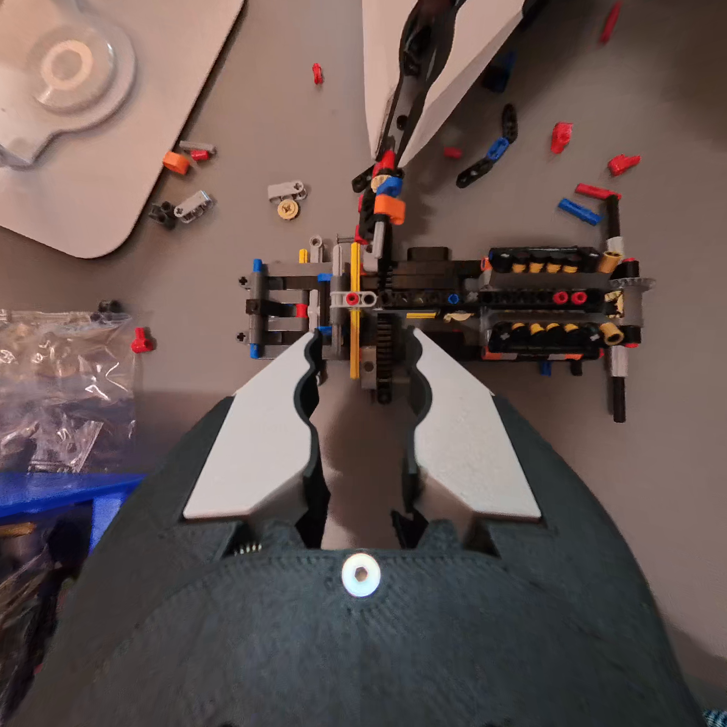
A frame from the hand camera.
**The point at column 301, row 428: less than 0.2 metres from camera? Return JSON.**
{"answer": true}

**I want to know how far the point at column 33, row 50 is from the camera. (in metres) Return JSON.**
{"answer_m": 0.202}

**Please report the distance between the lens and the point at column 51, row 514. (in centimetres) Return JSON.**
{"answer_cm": 13.8}

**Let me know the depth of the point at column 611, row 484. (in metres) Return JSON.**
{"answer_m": 0.163}

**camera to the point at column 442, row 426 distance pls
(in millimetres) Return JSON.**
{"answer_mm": 82}

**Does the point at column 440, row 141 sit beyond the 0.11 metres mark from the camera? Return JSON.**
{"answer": true}

